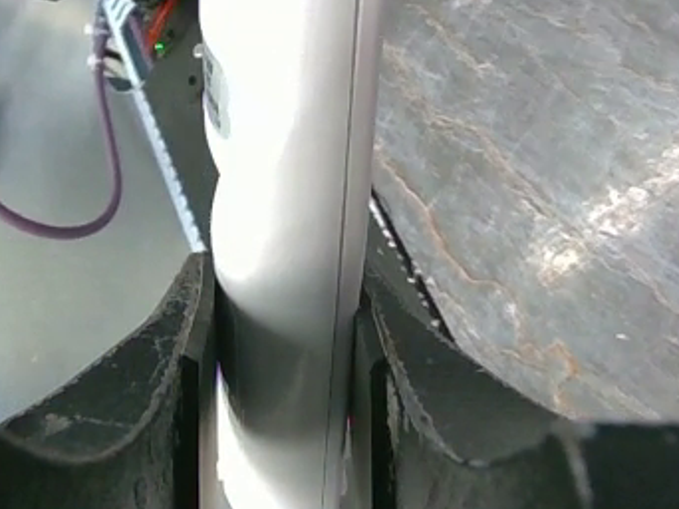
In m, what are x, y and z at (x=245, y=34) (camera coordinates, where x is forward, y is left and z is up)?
(0.090, 0.011, 0.026)

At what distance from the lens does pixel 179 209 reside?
46.4 cm

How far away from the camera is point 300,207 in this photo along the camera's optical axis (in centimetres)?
10.3

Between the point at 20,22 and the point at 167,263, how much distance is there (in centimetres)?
30.1

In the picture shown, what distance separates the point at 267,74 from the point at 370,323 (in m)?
0.039

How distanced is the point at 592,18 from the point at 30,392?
1.635ft

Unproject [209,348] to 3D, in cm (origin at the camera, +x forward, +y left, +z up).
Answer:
(11.0, 1.8, -1.3)

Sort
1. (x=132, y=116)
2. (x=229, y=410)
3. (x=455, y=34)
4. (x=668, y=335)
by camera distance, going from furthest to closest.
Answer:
1. (x=132, y=116)
2. (x=455, y=34)
3. (x=668, y=335)
4. (x=229, y=410)

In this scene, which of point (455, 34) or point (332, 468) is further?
point (455, 34)

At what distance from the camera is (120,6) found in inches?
20.33

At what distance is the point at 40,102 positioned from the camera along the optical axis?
1.965ft

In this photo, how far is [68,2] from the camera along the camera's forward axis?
0.568 m

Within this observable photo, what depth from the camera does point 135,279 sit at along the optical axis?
0.497m

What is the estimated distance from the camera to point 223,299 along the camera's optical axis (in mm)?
123

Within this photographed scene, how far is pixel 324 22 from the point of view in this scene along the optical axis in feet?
0.283

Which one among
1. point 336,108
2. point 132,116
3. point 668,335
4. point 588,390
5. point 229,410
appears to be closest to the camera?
point 336,108

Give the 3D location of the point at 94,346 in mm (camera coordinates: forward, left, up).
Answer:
(532, 168, -63)

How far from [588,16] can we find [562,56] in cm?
1.7

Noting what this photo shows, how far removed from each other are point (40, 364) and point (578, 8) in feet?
1.551

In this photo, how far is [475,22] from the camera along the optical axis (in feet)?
1.054

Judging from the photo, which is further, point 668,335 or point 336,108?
point 668,335

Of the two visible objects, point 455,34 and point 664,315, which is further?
point 455,34

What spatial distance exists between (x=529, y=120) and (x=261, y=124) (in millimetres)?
229
